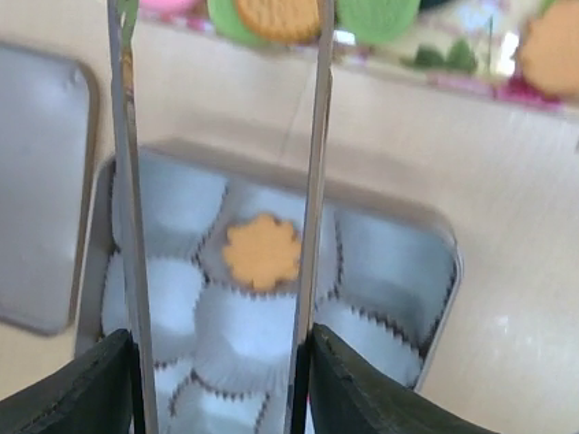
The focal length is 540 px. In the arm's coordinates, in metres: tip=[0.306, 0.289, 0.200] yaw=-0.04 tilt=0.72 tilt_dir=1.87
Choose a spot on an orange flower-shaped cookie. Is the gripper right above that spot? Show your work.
Orange flower-shaped cookie: pixel (260, 252)
Going straight down, the gripper lands at: (313, 249)
Gap right in the picture ≈ -0.028 m
Gap up in the picture ≈ -0.001 m
Picture right, in the arm's axes = (cos(yaw), sin(yaw)) = (cos(-0.04), sin(-0.04)) = (0.999, -0.040)
Picture up, in the arm's axes = (-sin(yaw), cos(yaw)) = (0.040, 0.999)
Move = gap right × picture right + gap up × picture up = -0.028 × (0.999, -0.040) + (-0.001) × (0.040, 0.999) = (-0.028, 0.000) m
Goal = tip + move = (0.306, 0.289) + (-0.028, 0.000) = (0.278, 0.289) m
Length of the move = √((-0.028)² + 0.000²) = 0.028 m
Lined up (within 0.02 m)? 0.028 ≥ 0.02, so no
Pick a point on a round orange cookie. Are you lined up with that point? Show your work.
Round orange cookie: pixel (275, 2)
Going straight down, the gripper lands at: (313, 249)
Gap right in the picture ≈ -0.015 m
Gap up in the picture ≈ 0.122 m
Picture right, in the arm's axes = (cos(yaw), sin(yaw)) = (cos(-0.04), sin(-0.04)) = (0.999, -0.040)
Picture up, in the arm's axes = (-sin(yaw), cos(yaw)) = (0.040, 0.999)
Move = gap right × picture right + gap up × picture up = -0.015 × (0.999, -0.040) + 0.122 × (0.040, 0.999) = (-0.010, 0.122) m
Goal = tip + move = (0.306, 0.289) + (-0.010, 0.122) = (0.296, 0.411) m
Length of the move = √((-0.010)² + 0.122²) = 0.122 m
Lined up (within 0.02 m)? 0.122 ≥ 0.02, so no
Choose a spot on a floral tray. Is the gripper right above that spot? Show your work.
Floral tray: pixel (461, 45)
Going straight down, the gripper lands at: (313, 249)
Gap right in the picture ≈ 0.070 m
Gap up in the picture ≈ 0.102 m
Picture right, in the arm's axes = (cos(yaw), sin(yaw)) = (cos(-0.04), sin(-0.04)) = (0.999, -0.040)
Picture up, in the arm's axes = (-sin(yaw), cos(yaw)) = (0.040, 0.999)
Move = gap right × picture right + gap up × picture up = 0.070 × (0.999, -0.040) + 0.102 × (0.040, 0.999) = (0.074, 0.099) m
Goal = tip + move = (0.306, 0.289) + (0.074, 0.099) = (0.380, 0.388) m
Length of the move = √(0.074² + 0.099²) = 0.124 m
Lined up (within 0.02 m)? 0.124 ≥ 0.02, so no
